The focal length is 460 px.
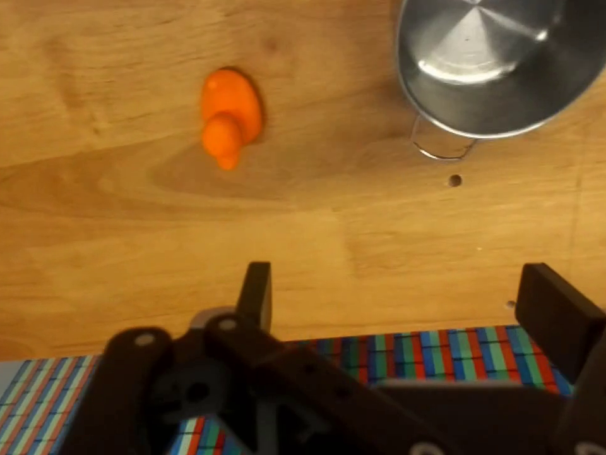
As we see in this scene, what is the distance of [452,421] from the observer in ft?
0.28

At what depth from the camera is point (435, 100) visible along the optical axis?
0.25 meters

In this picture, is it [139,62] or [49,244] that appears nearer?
[139,62]

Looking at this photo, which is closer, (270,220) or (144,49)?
(144,49)

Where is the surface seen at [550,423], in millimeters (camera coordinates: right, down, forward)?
(45, 36, 84)

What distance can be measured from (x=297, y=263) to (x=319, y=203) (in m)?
0.06

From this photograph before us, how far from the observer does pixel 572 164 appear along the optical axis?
0.993ft

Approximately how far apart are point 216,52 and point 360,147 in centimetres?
10.9

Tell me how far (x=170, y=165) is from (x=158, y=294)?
139mm

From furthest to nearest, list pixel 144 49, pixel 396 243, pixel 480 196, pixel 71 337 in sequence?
pixel 71 337, pixel 396 243, pixel 480 196, pixel 144 49

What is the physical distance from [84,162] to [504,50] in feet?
0.96

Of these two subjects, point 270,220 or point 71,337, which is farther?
point 71,337

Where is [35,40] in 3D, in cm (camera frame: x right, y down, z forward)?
(-16.7, -11.7, 29.3)

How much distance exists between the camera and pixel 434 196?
32.8 cm

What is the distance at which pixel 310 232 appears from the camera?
0.36 m

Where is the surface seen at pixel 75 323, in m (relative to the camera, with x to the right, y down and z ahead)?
(-0.224, 0.095, 0.459)

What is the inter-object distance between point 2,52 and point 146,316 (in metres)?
0.24

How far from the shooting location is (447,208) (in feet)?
1.09

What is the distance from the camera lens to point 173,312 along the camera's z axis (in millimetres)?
434

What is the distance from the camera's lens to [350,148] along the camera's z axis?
1.027 ft

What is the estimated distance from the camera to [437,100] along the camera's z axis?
25.0cm

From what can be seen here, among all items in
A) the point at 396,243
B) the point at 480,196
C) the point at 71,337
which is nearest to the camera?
the point at 480,196

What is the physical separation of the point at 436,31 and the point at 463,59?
2.3 centimetres
